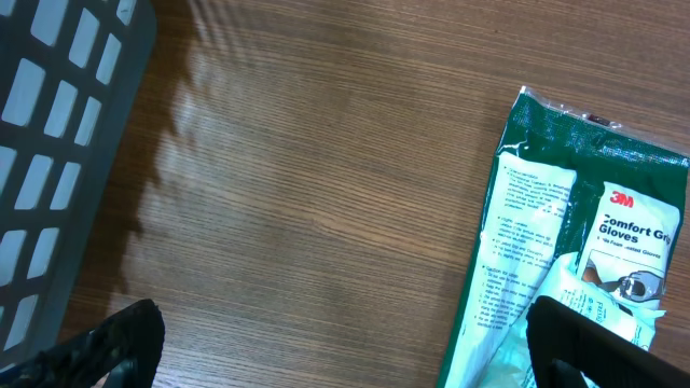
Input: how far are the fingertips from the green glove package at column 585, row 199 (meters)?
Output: Around 0.21 m to the green glove package at column 585, row 199.
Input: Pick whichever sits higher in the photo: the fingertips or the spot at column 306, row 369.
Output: The fingertips are higher in the photo.
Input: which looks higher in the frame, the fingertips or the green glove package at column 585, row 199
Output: In the frame, the green glove package at column 585, row 199 appears higher than the fingertips.
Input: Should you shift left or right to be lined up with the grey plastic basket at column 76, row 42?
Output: Left, that's it.
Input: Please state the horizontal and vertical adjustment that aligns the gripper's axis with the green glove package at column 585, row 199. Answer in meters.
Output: In the gripper's frame, pointing the fingers straight at the green glove package at column 585, row 199 calls for a shift of 0.16 m to the right and 0.03 m down.
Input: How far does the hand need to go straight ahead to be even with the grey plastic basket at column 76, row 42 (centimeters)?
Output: Close to 11 cm.
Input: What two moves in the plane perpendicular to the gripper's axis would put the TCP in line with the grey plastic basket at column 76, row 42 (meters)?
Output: The sideways and vertical offset from the gripper's axis to the grey plastic basket at column 76, row 42 is 0.13 m to the left and 0.06 m up.
